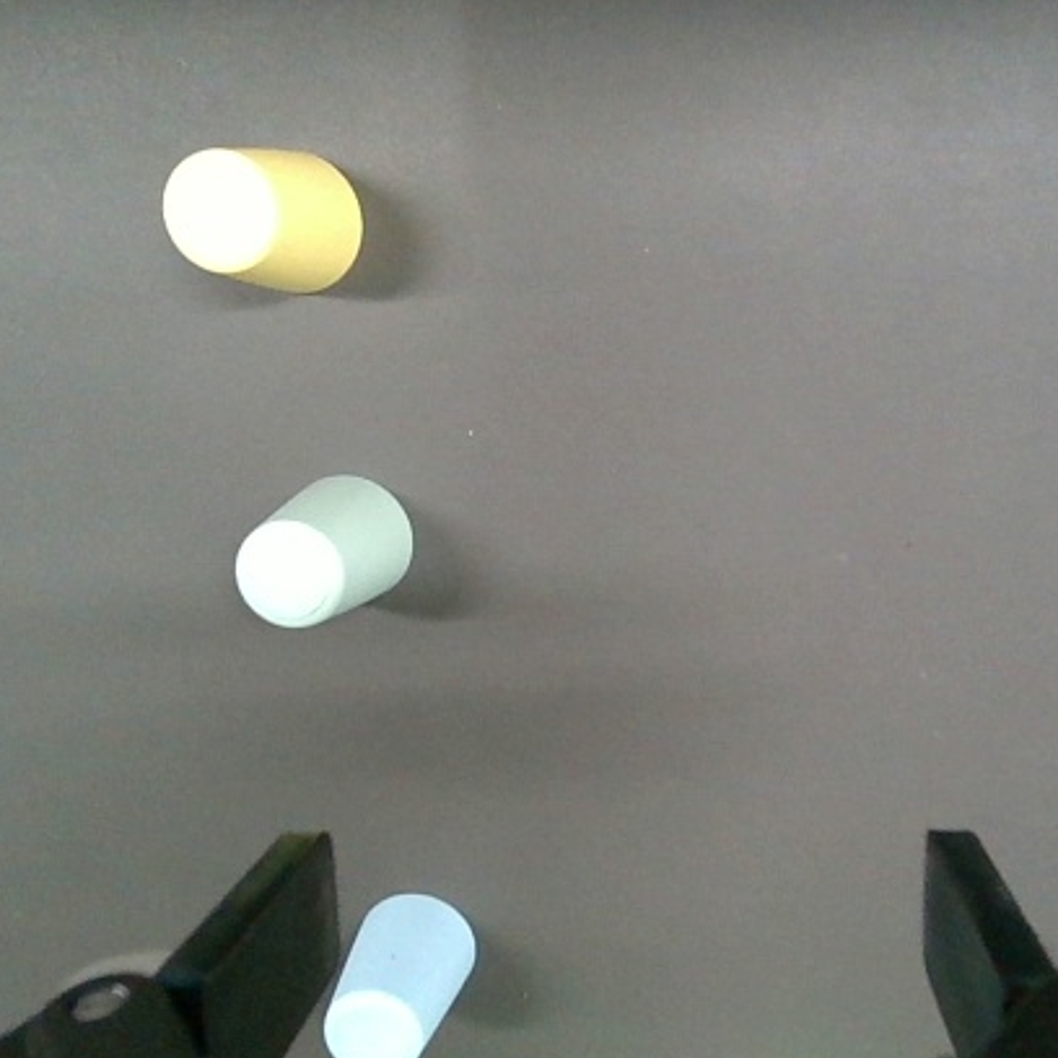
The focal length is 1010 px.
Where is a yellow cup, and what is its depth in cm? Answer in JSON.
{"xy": [258, 213], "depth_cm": 46.8}
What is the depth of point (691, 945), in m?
0.633
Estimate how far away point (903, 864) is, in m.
0.614
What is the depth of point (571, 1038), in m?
0.651
